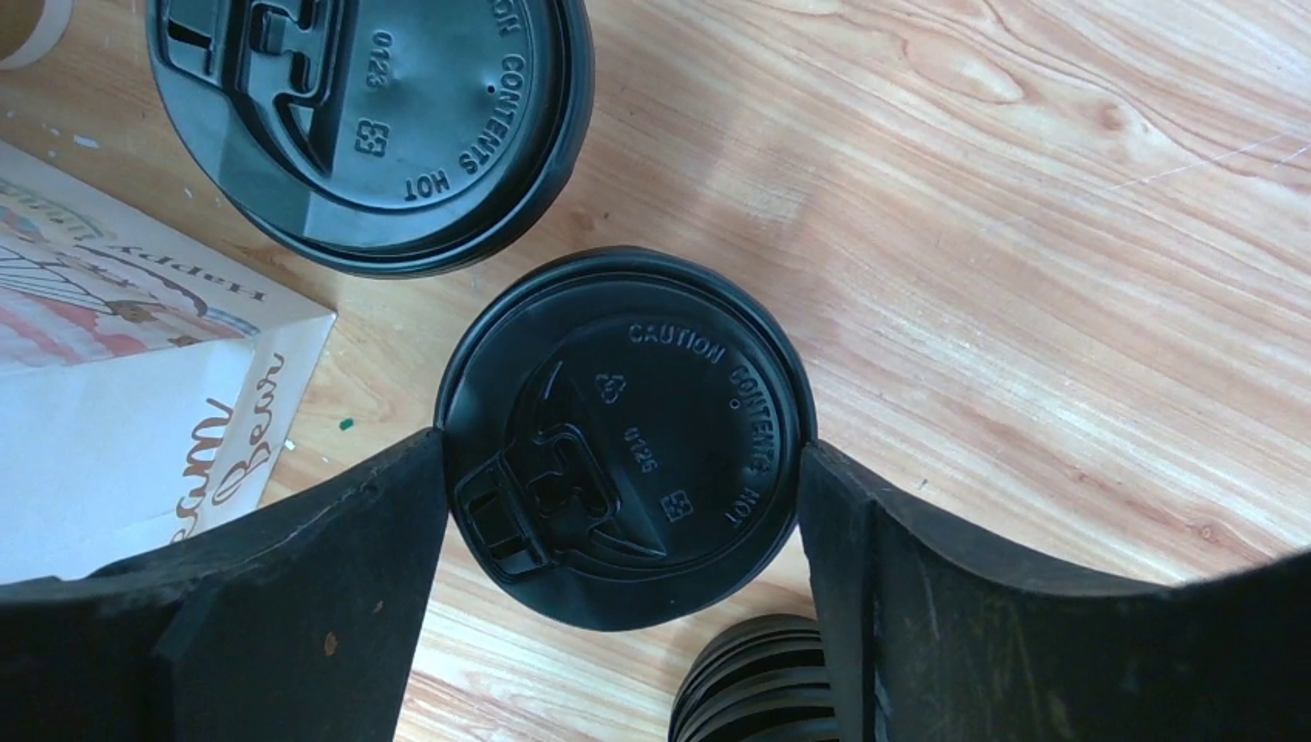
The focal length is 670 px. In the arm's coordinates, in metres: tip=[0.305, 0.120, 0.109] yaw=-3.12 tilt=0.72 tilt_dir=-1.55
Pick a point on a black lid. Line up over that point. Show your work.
Black lid: at (625, 405)
Spot straight below the gripper: (622, 447)
Error right in the image ~ 0.001 m
Error up in the image ~ 0.011 m
Image right, in the arm's axes = (cos(yaw), sin(yaw)) = (cos(-3.12), sin(-3.12)) = (-1.000, -0.022)
Image up, in the arm's axes = (-sin(yaw), cos(yaw)) = (0.022, -1.000)
Move = error right * image right + error up * image up = 0.001 * (-1.000, -0.022) + 0.011 * (0.022, -1.000) = (-0.001, -0.011) m
New position = tip + move = (0.305, 0.120) + (-0.001, -0.011) = (0.304, 0.109) m
Distance to move = sqrt((-0.001)**2 + (-0.011)**2) = 0.011 m
Lined up before the move (within 0.02 m)? 0.011 < 0.02, so yes
